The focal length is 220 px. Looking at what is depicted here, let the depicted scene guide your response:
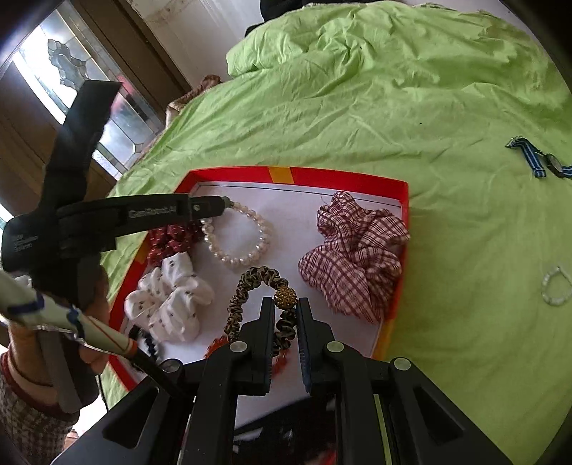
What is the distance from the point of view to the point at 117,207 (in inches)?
3.03

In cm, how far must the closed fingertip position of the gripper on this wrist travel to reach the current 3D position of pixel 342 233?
6.2

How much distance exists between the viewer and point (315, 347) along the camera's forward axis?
0.262ft

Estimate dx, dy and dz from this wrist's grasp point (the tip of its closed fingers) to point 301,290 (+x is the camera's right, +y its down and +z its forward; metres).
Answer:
(0.014, -0.003, 0.035)

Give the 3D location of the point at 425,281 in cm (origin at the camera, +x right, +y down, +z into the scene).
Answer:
(10.7, 2.6, 13.8)

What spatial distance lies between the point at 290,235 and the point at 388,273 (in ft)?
0.308

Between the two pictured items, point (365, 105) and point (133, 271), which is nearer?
point (133, 271)

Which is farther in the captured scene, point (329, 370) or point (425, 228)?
point (425, 228)

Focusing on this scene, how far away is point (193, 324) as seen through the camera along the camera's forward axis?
0.161 m

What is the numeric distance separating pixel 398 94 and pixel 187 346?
17.32 inches

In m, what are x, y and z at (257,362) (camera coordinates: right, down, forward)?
(-0.010, 0.044, 0.076)

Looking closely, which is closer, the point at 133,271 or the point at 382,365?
the point at 382,365

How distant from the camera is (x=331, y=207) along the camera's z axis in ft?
0.541

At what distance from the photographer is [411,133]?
205 millimetres

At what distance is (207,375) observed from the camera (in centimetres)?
6.2

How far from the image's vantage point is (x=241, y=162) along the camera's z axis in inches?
11.08

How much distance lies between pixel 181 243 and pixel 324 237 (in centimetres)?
13.6

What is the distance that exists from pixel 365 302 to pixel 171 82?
120.4 centimetres

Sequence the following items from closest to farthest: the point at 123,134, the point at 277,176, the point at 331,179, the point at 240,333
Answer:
the point at 240,333
the point at 331,179
the point at 277,176
the point at 123,134

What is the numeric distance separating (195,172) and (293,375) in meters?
0.262

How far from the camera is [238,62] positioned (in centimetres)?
42.5

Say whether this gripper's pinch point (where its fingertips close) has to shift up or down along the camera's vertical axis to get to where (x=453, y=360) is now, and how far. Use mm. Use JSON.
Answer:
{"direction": "down", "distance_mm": 42}

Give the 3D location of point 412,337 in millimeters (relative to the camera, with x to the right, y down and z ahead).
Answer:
(91, 63, 124)

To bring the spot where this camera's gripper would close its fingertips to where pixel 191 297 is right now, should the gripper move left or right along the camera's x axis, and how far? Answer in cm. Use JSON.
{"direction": "left", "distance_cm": 7.4}

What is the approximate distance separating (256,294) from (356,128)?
0.233 m

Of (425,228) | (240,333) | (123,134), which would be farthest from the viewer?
(123,134)

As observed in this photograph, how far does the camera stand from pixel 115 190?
16.24 inches
